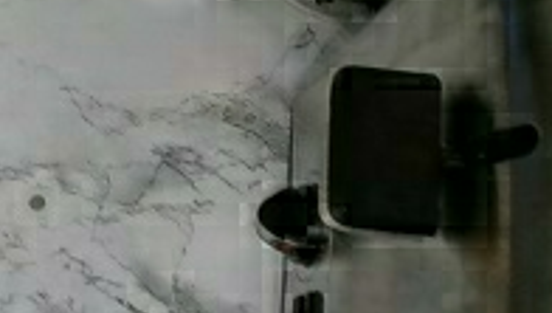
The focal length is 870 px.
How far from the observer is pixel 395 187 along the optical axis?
20.0 cm

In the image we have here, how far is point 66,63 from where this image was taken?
1.120ft

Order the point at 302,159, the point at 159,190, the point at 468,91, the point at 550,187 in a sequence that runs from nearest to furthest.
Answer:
the point at 550,187, the point at 468,91, the point at 302,159, the point at 159,190

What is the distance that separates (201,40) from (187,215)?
74mm

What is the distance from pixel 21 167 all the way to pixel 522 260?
20.3cm

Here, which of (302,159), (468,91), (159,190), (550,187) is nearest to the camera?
(550,187)

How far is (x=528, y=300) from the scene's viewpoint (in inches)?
7.47

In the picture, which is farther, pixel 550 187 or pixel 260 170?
pixel 260 170

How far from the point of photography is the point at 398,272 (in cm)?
23.0

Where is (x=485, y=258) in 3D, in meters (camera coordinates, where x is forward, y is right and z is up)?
(0.199, 0.046, -0.023)

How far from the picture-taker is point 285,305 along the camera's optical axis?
0.31 meters

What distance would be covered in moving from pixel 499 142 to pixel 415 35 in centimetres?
5.1

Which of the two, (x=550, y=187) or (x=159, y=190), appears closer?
(x=550, y=187)

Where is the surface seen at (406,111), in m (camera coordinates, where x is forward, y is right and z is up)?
(0.204, 0.030, 0.010)

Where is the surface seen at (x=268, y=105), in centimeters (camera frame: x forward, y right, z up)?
(36.1, -0.3, 2.1)

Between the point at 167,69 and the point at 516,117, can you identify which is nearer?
the point at 516,117

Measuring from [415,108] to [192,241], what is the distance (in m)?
0.16

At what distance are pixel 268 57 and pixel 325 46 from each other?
0.085 ft

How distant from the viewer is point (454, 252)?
0.681 feet

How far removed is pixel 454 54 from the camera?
221mm

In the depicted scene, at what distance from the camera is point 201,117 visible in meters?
0.35

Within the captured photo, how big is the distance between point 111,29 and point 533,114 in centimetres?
20.1

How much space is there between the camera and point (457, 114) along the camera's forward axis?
21.4 cm
